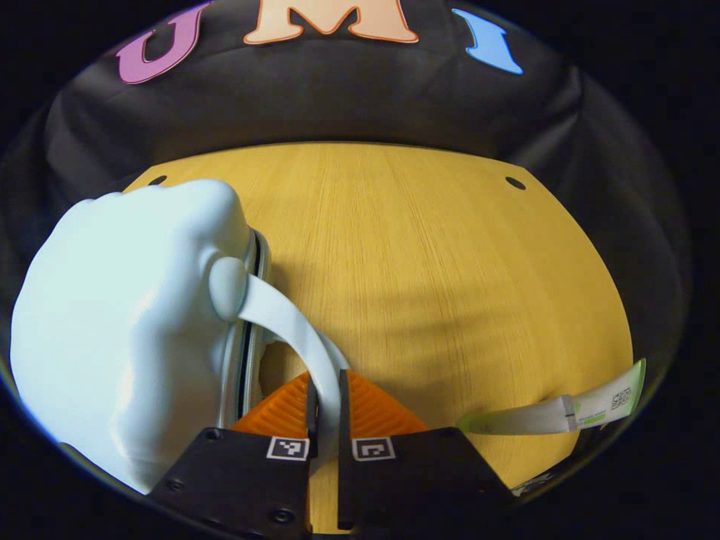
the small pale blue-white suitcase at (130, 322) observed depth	6.6 centimeters
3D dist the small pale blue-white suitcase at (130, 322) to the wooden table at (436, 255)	30.3 centimeters
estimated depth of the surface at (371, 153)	45.0 centimeters
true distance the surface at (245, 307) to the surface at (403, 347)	15.4 centimeters
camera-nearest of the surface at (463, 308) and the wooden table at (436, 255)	The surface at (463, 308)
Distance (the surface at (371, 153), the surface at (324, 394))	49.2 centimeters
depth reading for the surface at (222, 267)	11.0 centimeters
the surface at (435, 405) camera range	18.1 centimeters
